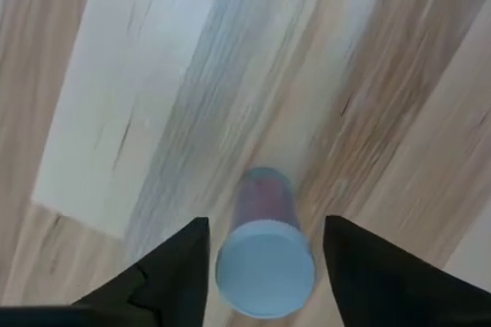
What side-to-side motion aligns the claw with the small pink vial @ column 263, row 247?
left 0.002 m
